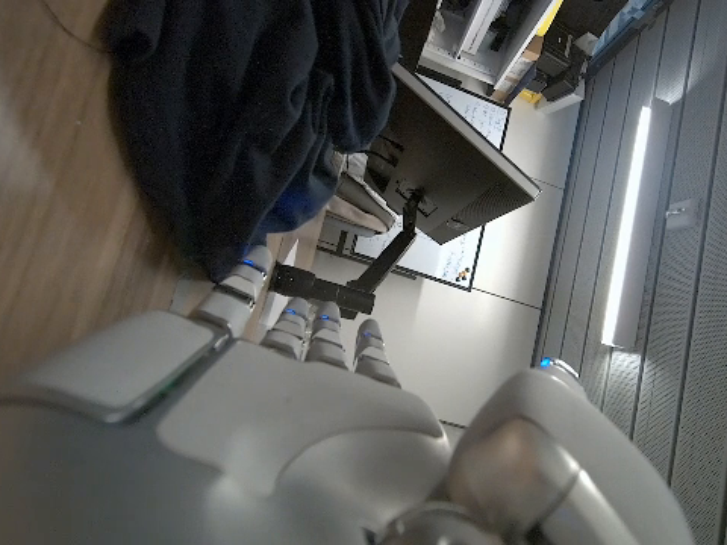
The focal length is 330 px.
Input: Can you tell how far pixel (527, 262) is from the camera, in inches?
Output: It's about 90.5 in away.
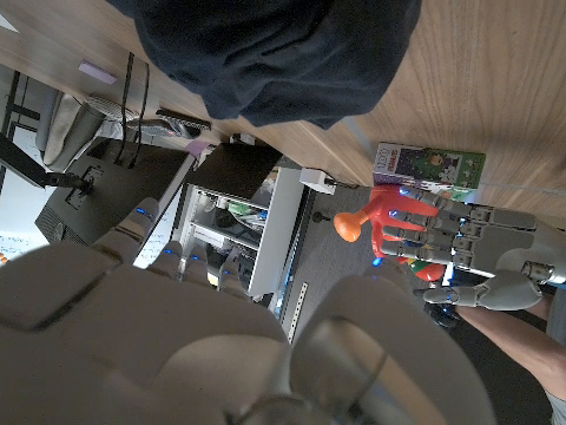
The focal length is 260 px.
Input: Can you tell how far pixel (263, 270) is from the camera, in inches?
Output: It's about 81.4 in away.
